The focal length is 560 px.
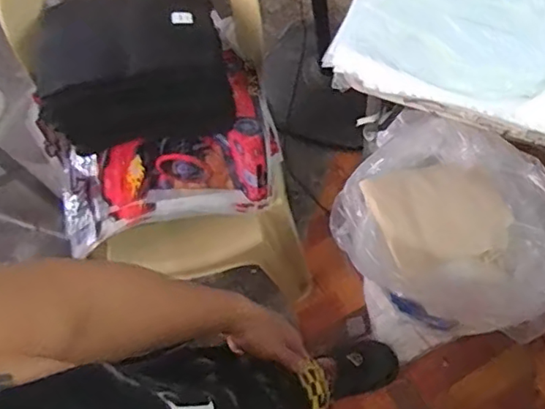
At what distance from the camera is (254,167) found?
42.84 inches

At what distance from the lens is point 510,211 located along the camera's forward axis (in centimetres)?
106.3

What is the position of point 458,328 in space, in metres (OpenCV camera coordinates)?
(0.426, 0.287, 1.240)

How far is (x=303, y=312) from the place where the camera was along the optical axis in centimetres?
151.2

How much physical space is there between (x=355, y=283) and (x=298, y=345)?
784 mm

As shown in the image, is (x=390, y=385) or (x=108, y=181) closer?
(x=108, y=181)

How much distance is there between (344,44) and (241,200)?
35.1cm

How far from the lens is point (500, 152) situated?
1158mm

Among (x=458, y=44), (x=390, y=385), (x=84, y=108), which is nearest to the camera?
(x=458, y=44)

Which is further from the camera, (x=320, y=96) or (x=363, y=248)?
(x=320, y=96)

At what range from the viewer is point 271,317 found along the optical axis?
2.215 feet

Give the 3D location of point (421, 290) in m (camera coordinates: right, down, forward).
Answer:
(0.297, 0.171, 1.086)

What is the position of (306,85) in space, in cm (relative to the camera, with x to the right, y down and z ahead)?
(11.0, -36.7, 172.5)

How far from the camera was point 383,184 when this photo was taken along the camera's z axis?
109.0cm

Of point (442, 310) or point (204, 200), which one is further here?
point (442, 310)

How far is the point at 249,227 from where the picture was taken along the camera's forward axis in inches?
43.53

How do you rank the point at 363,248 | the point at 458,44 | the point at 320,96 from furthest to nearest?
the point at 320,96
the point at 363,248
the point at 458,44

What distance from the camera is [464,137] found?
3.796ft

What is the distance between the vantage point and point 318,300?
4.963ft

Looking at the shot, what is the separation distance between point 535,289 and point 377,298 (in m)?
0.498

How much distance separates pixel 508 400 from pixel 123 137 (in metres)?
1.079

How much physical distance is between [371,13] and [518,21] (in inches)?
9.41

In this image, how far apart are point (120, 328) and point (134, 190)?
1.879 ft
